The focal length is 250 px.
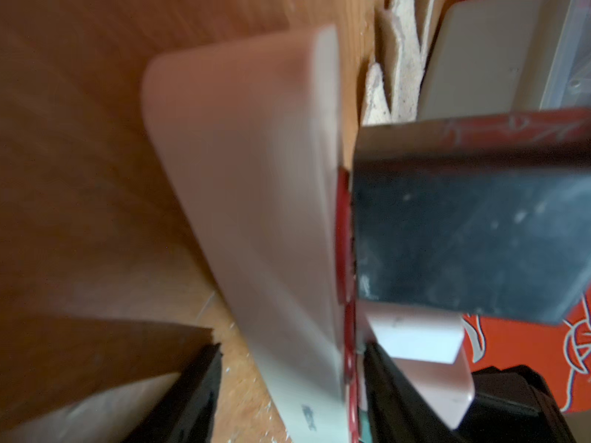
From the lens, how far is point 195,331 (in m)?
0.09

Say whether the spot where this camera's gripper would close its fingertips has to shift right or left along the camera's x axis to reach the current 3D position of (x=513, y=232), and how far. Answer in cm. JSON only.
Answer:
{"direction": "right", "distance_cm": 5.0}

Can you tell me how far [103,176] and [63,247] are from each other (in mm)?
15

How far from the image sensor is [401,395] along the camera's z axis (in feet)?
0.22

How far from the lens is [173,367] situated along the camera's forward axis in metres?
0.08

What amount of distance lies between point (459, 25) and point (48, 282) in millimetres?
397

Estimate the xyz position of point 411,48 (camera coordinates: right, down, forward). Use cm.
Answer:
(8.1, -11.3, 17.4)

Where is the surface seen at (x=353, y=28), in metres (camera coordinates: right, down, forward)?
(0.029, -0.091, 0.124)

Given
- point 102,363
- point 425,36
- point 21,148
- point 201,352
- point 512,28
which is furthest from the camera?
point 512,28

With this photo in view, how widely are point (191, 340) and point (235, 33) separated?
0.296 feet

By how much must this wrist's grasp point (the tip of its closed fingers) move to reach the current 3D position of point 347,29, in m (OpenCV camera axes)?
(0.028, -0.135, 0.022)

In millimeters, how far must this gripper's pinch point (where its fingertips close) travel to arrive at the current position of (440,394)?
63

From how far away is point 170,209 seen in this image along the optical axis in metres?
0.06

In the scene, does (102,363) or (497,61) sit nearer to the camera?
(102,363)

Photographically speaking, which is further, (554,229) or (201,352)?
(201,352)

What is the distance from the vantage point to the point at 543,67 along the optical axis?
230 mm

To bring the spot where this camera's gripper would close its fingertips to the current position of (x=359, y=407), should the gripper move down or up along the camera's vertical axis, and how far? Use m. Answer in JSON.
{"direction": "down", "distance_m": 0.024}

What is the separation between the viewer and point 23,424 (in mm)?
49

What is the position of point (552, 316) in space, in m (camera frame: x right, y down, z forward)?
(0.065, 0.023, 0.066)

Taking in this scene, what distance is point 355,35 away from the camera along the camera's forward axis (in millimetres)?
127

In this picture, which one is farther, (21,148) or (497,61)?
(497,61)

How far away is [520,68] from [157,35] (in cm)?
32.6

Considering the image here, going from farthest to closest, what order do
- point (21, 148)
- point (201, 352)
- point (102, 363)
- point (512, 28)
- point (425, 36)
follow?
1. point (512, 28)
2. point (425, 36)
3. point (201, 352)
4. point (102, 363)
5. point (21, 148)

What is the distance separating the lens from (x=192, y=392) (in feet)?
0.23

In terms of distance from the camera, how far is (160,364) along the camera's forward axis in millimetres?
75

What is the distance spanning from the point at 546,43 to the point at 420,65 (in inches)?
5.93

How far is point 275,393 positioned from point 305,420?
0.085ft
